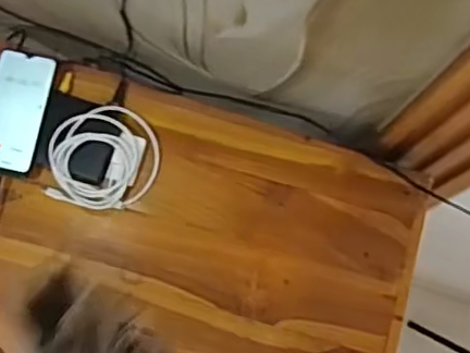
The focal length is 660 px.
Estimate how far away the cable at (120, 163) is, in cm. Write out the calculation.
Edges: (47, 157), (161, 157)
Actual size ≈ 14.0 cm
Size in pixels = 161 - 47 = 114 px
Distance = focal length * actual size / size in pixels = 660 * 14.0 / 114 = 81.1 cm
